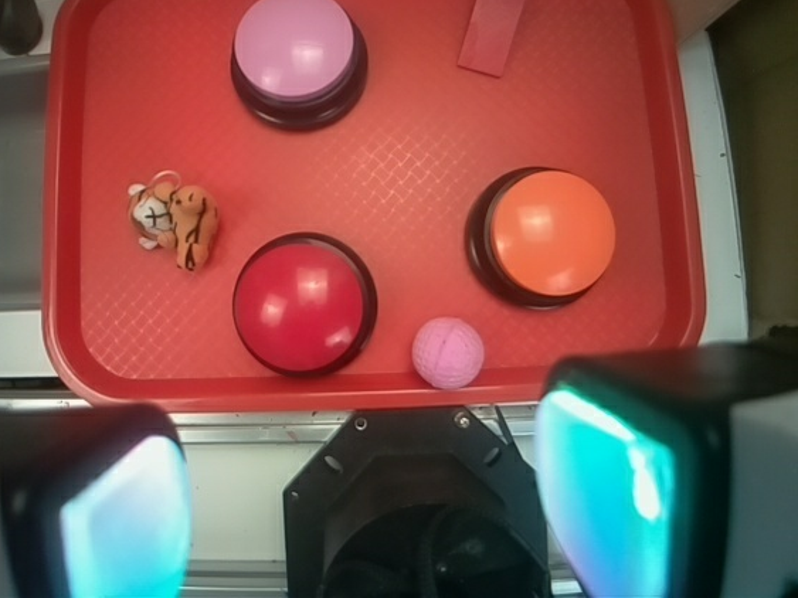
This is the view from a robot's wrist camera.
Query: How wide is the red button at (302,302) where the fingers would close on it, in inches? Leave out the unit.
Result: 3.2
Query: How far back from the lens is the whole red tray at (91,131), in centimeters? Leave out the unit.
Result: 30.4
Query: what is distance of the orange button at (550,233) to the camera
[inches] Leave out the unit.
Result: 10.3
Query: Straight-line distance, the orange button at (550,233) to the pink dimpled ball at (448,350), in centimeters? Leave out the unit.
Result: 8.8
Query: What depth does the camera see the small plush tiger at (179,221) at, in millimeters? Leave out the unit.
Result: 269
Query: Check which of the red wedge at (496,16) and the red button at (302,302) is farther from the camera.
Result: red wedge
